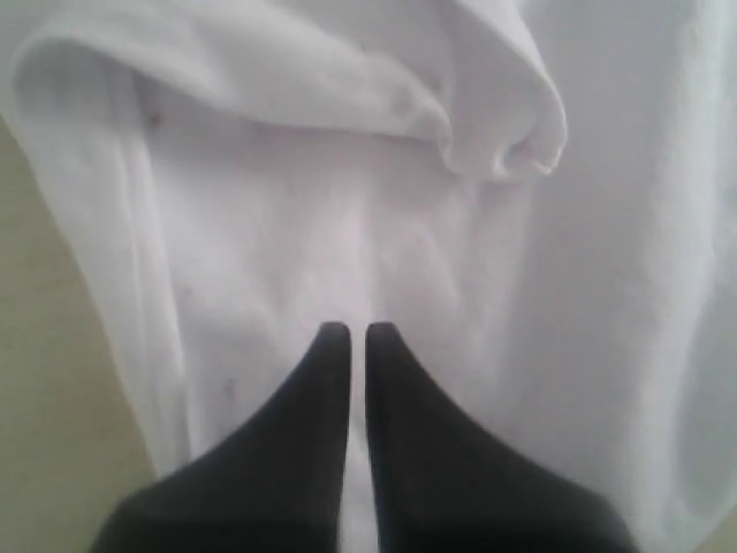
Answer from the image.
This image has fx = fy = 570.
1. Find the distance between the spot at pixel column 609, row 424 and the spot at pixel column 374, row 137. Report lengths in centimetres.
~10.0 cm.
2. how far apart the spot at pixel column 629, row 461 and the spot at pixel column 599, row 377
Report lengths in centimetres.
~2.4 cm.
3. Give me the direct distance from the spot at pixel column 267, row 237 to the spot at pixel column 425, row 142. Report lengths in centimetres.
~4.7 cm.
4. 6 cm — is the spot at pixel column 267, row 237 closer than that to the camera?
No.
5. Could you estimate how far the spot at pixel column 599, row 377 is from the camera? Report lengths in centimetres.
~15.6 cm.
